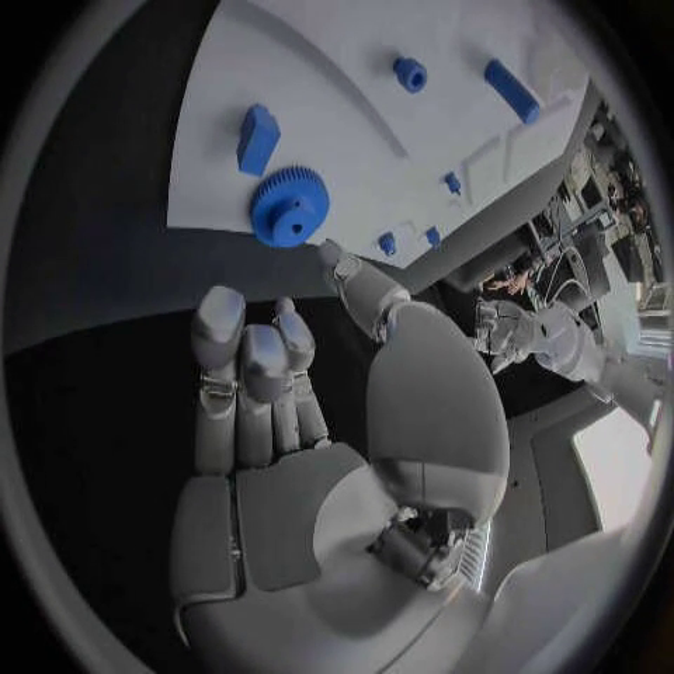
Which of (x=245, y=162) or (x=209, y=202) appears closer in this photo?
(x=245, y=162)

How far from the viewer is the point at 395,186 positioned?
0.156 meters

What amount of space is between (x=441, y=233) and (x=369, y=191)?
0.714 ft

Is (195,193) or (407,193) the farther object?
(407,193)

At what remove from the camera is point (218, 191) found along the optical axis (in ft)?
0.321

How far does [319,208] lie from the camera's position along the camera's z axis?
5.32 inches

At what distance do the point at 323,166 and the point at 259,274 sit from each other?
0.118 metres

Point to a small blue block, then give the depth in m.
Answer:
(257, 138), 0.060 m

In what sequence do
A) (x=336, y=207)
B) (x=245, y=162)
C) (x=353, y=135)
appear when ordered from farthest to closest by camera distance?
1. (x=336, y=207)
2. (x=353, y=135)
3. (x=245, y=162)

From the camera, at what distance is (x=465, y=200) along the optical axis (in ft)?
0.684

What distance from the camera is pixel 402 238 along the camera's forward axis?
25.5cm

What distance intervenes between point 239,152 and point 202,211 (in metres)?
0.055

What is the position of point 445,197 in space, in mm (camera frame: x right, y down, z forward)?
(147, -142, 193)

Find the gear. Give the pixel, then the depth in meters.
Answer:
[291, 207], 0.118 meters

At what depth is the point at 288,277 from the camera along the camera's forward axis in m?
0.229

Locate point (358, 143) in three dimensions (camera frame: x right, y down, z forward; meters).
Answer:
(0.019, -0.107, 0.106)

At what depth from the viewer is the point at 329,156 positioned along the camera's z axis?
0.109 meters

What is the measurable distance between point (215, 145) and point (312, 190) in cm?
6.9

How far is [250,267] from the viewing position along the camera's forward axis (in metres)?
0.181
